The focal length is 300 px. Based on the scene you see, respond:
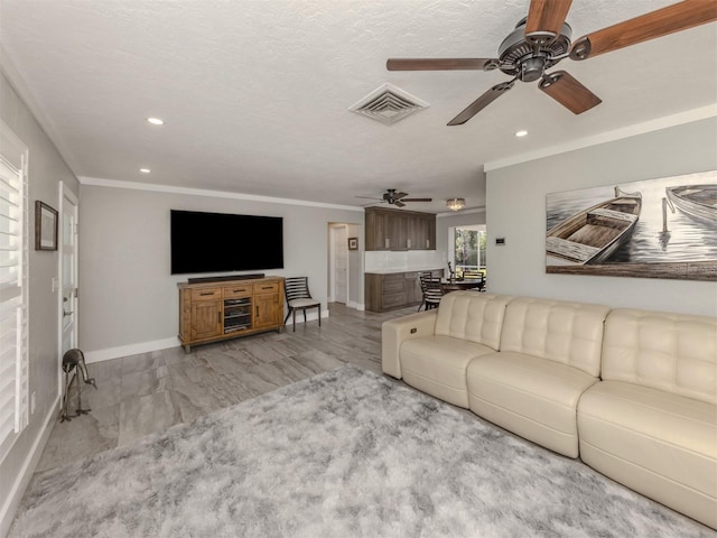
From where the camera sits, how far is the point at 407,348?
3.04 meters

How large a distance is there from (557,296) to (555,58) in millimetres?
2480

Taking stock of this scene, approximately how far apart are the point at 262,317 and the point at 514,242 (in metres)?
3.85

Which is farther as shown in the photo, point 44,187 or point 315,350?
point 315,350

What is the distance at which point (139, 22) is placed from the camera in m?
1.35

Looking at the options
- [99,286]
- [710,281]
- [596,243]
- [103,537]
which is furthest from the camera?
[99,286]

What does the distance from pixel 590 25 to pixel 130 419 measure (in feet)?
13.4

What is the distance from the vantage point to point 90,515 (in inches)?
62.9

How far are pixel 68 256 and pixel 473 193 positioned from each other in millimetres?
5786

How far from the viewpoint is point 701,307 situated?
2.33 meters

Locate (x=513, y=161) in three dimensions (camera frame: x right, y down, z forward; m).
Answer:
(1.78, -1.22, 3.39)

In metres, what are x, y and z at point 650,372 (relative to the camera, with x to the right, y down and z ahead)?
(2.03, 0.72, 2.05)

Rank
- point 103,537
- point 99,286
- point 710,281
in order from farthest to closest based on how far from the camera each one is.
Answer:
point 99,286 > point 710,281 > point 103,537

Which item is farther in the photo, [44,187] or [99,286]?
[99,286]

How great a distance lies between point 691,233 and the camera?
7.63 feet

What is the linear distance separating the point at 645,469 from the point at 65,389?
4.57 m

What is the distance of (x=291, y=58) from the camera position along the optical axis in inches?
63.4

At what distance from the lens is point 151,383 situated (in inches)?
128

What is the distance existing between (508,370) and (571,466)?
66 centimetres

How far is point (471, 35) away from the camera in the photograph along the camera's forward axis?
1.46 metres

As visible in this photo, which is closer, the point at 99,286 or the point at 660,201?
the point at 660,201

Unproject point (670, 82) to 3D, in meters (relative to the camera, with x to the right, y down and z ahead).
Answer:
(2.02, -1.21, 1.92)

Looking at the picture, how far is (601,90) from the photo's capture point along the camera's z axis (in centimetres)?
200
